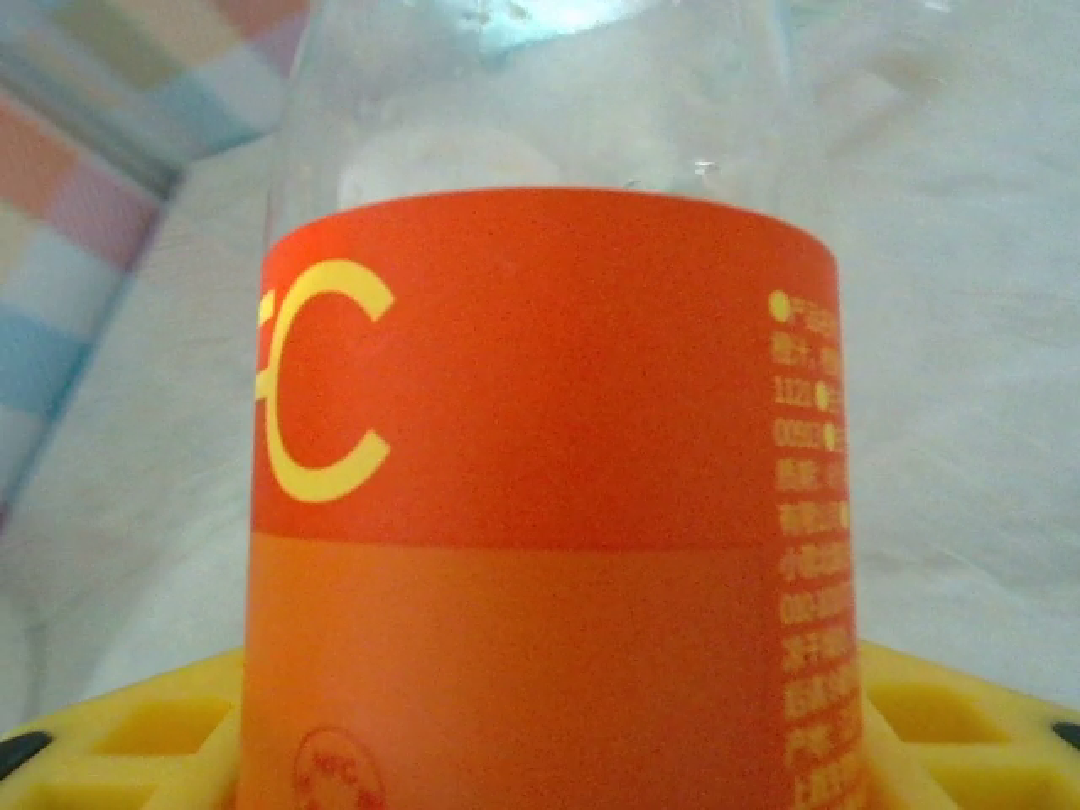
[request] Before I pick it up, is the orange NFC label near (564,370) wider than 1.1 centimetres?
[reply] yep
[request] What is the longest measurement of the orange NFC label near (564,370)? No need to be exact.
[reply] about 5 centimetres
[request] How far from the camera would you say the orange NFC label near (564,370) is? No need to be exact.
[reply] about 4 centimetres
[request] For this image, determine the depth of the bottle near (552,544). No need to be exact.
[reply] about 4 centimetres
